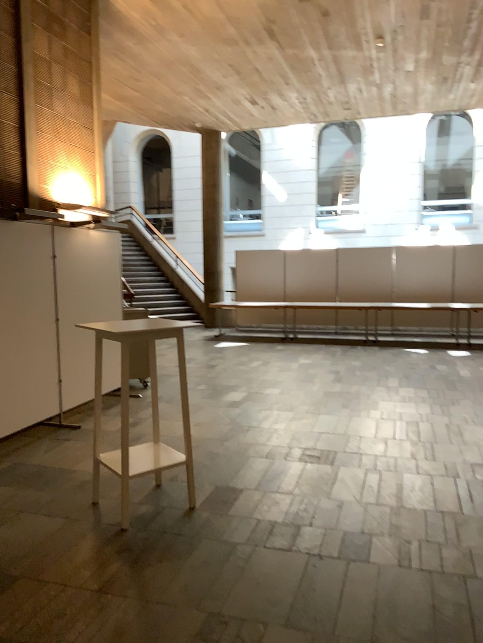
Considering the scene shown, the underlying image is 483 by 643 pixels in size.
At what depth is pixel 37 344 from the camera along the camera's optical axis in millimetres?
4852

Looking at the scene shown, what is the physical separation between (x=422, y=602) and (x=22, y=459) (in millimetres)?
3154

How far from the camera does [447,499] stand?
3500 millimetres

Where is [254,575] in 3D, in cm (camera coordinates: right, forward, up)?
(7, 265, -129)

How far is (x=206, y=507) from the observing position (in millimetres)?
3404

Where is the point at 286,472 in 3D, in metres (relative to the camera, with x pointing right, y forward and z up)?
(0.34, 3.96, -1.17)

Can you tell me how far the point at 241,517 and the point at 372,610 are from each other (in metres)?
1.06

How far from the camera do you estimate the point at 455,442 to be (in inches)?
178

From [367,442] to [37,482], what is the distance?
2.64m

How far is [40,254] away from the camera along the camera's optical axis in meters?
4.85

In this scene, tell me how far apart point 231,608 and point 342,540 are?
85cm

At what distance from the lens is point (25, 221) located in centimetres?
464

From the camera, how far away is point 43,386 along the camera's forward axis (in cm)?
494

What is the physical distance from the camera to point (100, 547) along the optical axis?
2.92 m

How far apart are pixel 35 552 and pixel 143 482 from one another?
96cm

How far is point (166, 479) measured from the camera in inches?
149

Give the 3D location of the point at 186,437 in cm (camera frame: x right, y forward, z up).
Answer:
(-34, 341, -78)
